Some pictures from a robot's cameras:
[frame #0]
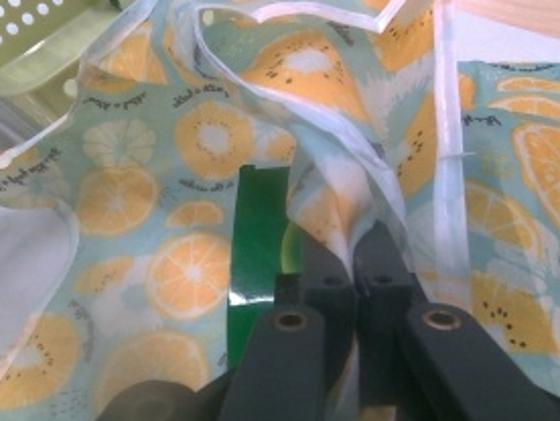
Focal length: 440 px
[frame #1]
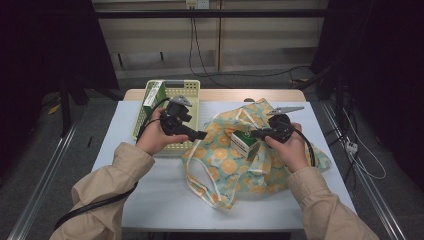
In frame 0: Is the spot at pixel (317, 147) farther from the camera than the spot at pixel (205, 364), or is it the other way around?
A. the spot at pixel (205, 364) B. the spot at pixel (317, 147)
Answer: A
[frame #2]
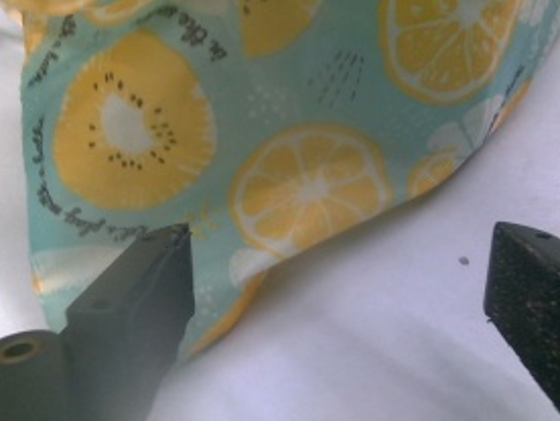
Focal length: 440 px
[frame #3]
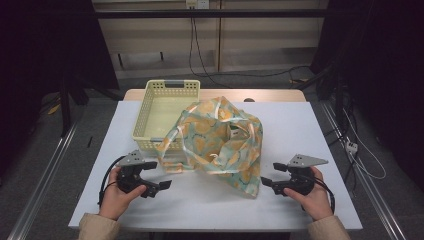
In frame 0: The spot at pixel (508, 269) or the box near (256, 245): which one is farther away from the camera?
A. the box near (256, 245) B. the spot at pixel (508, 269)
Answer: B
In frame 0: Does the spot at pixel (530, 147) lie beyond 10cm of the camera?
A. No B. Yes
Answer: B
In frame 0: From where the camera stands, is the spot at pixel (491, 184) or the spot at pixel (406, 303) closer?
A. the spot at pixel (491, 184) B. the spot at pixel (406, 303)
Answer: B
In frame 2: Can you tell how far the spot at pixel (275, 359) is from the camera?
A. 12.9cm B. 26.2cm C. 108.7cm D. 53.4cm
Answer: A
